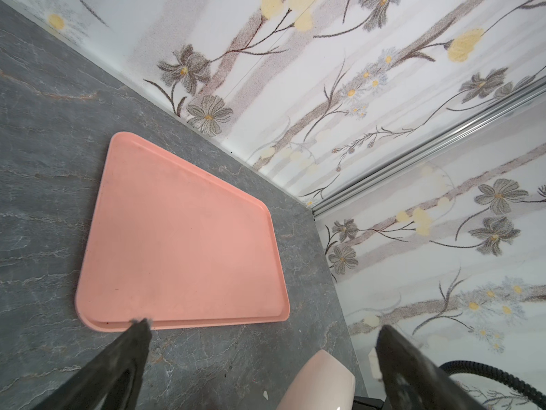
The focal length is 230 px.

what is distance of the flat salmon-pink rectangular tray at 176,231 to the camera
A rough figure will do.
Approximately 35 cm.
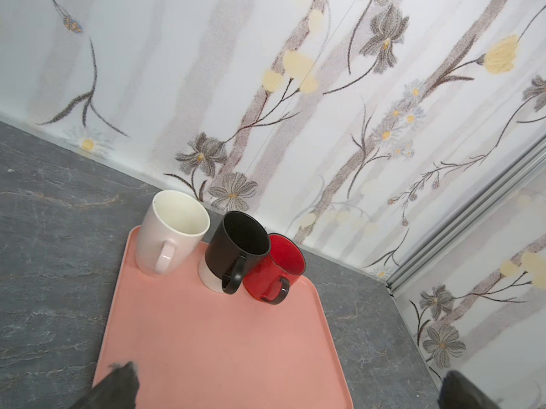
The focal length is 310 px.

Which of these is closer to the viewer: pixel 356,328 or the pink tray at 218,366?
The pink tray at 218,366.
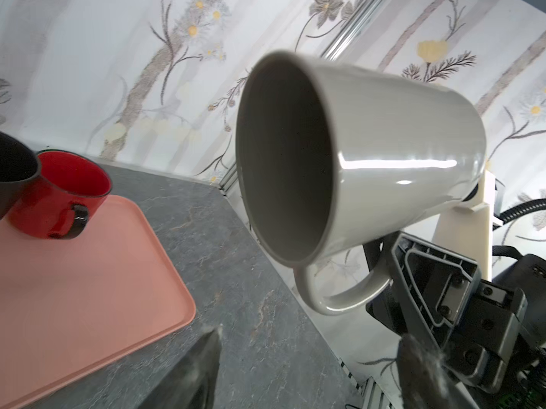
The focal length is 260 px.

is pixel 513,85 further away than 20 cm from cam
Yes.
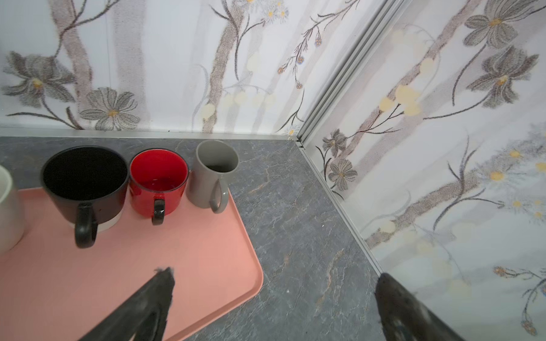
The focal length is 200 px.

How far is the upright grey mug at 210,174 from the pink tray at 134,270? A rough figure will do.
Approximately 17 cm.
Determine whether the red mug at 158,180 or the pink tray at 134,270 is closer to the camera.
The pink tray.
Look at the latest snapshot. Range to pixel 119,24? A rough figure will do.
Approximately 34 cm.
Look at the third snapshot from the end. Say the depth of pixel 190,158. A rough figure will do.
Approximately 63 cm.
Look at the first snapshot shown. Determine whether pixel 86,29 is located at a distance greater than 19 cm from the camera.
Yes.
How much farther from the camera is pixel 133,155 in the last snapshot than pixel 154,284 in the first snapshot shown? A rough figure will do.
14 cm.
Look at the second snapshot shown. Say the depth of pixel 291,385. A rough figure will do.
Approximately 45 cm.
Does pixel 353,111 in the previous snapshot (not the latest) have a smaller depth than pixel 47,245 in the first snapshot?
Yes.
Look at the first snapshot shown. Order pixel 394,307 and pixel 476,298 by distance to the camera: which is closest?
Pixel 476,298.
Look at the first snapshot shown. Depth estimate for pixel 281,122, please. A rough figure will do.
Approximately 62 cm.
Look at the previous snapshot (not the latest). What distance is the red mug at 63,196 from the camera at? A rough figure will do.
Approximately 36 cm.
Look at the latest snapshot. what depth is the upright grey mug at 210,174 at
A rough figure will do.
Approximately 35 cm.
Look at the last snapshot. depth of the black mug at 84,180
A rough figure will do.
Approximately 30 cm.
